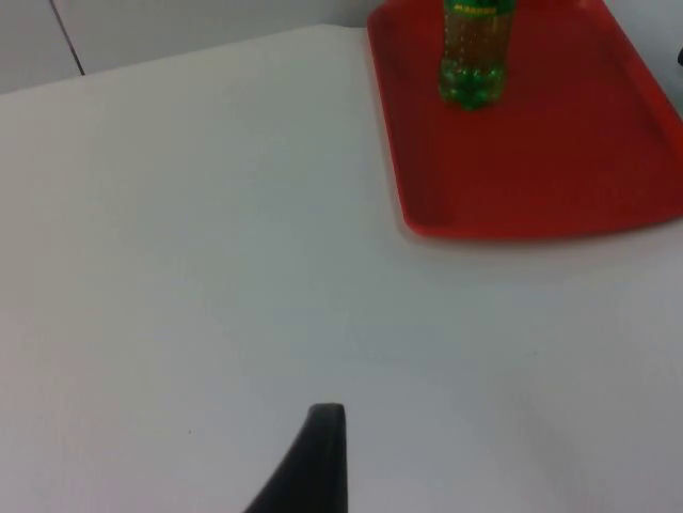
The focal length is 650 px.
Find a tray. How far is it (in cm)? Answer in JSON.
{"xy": [534, 204], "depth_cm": 53.9}
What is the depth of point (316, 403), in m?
0.440
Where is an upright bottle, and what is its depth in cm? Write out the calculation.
Pixel: (475, 55)
Edge pixels: (443, 52), (506, 56)
Size in the image = sqrt((506 - 443)^2 + (56 - 52)^2) = 63 px
Actual size ≈ 5.6 cm
Distance = focal length * actual size / size in the image = 650 * 5.6 / 63 = 57.8 cm
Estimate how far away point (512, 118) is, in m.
0.613
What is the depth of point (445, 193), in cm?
55.3
